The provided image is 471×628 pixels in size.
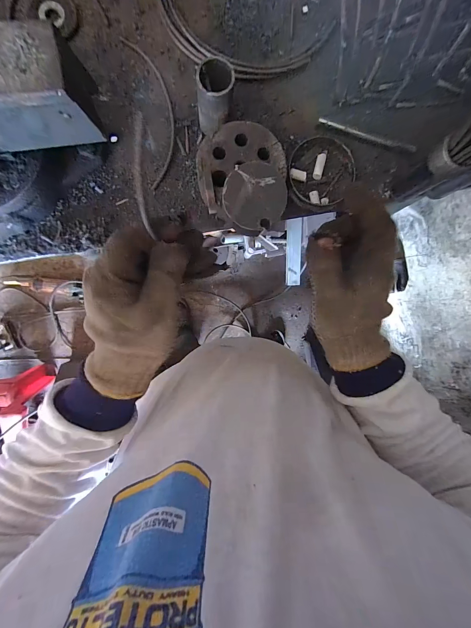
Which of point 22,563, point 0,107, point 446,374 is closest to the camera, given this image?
point 22,563

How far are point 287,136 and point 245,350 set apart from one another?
30.1cm

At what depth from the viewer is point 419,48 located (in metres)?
0.306

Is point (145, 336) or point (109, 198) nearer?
point (145, 336)

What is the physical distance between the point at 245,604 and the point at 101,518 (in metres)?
0.097

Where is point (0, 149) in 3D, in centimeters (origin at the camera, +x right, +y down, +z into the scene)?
(-24.0, -16.9, 28.1)

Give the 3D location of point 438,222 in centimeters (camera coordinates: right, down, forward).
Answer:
(53.2, -23.9, 71.9)

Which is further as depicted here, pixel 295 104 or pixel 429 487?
pixel 295 104

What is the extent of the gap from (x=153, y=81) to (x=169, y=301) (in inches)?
13.17

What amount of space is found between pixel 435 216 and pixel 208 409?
0.807m

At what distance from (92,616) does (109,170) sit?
0.412m

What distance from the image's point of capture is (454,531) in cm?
18.1

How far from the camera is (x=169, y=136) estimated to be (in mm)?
362

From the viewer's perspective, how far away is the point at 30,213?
331mm

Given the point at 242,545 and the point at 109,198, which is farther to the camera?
the point at 109,198

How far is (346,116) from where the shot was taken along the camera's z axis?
1.251 feet

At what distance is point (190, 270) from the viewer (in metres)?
0.233

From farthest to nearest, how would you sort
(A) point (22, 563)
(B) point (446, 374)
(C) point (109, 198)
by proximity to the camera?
(B) point (446, 374)
(C) point (109, 198)
(A) point (22, 563)

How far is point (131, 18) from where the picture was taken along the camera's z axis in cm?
35.5

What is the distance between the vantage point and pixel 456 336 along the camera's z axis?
72.5cm

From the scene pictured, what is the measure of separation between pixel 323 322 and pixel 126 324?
0.164 meters

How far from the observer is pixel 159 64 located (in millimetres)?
360

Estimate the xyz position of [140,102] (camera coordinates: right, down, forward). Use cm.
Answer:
(-12.5, -28.0, 36.2)
